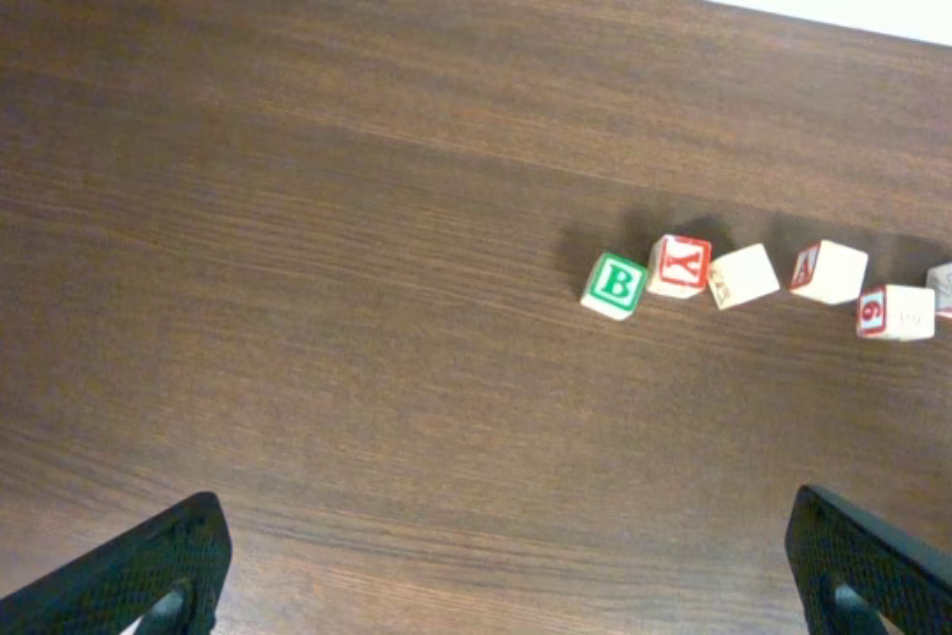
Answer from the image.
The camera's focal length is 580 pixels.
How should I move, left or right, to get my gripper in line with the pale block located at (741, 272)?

right

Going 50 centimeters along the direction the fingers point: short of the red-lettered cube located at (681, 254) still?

No

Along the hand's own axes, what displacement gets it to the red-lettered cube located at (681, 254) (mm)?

104 right, 47 down and 263 forward

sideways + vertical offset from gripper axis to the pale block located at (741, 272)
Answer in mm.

141 right and 57 down

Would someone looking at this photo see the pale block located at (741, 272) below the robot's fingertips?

No

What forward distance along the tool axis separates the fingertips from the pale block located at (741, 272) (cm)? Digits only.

25.9

